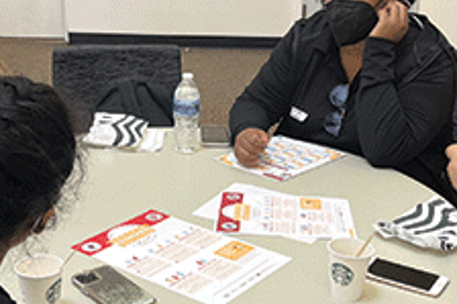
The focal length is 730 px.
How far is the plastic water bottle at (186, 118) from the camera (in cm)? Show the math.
Edge pixels: (185, 72), (187, 153)
True span across the line of sight ≈ 23.5 cm
Span in the image = √((187 - 185)² + (153 - 72)²) = 81 px
Depth = focal length · true span / span in the image = 730 · 23.5 / 81 = 211.8 cm
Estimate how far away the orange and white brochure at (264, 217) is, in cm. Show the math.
Edge pixels: (193, 213), (355, 232)
True span across the line of sight ≈ 38.2 cm
Span in the image = √((355 - 193)² + (232 - 213)²) = 163 px
Depth = focal length · true span / span in the image = 730 · 38.2 / 163 = 171.1 cm
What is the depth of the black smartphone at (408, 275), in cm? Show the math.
Edge pixels: (368, 267), (445, 289)
True span across the line of sight ≈ 15.9 cm
Span in the image = √((445 - 368)² + (289 - 267)²) = 80 px
Depth = focal length · true span / span in the image = 730 · 15.9 / 80 = 145.1 cm
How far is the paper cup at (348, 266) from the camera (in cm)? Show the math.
Edge pixels: (350, 237), (350, 302)
True span across the line of sight ≈ 12.1 cm
Span in the image = 302 - 237 = 65 px
Depth = focal length · true span / span in the image = 730 · 12.1 / 65 = 135.9 cm
